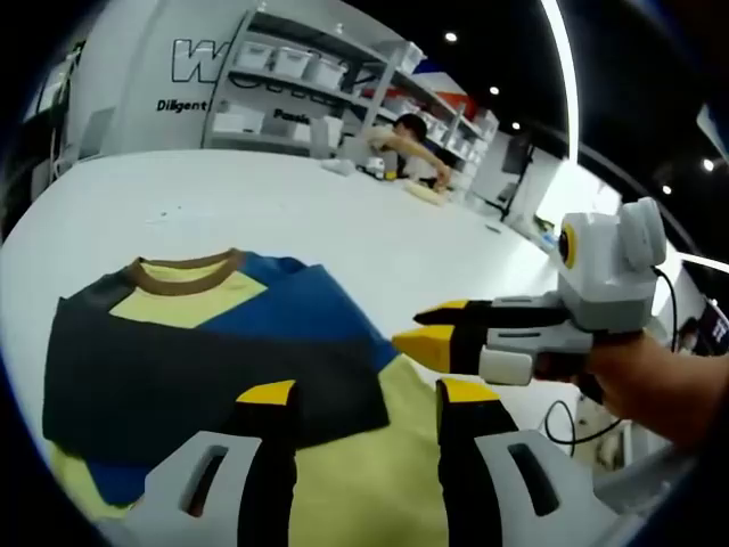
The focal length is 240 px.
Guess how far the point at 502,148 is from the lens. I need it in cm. I'd say 449.6 cm.
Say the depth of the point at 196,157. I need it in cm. That's 54.8 cm.
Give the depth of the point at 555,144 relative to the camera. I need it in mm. Approximately 3617 mm.
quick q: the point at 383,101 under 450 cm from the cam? Yep.
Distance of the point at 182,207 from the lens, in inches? Close to 11.9 in.
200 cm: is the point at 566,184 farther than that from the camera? Yep.
